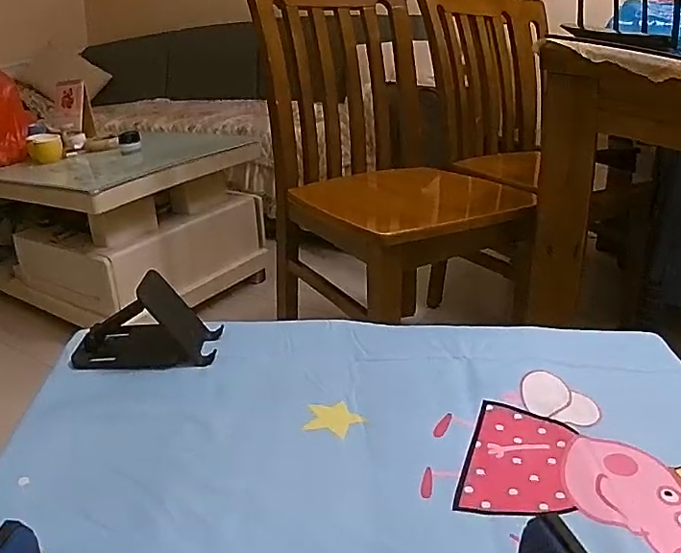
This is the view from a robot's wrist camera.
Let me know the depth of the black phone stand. 0.55 m
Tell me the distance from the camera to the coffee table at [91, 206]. 1.26 m
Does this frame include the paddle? No
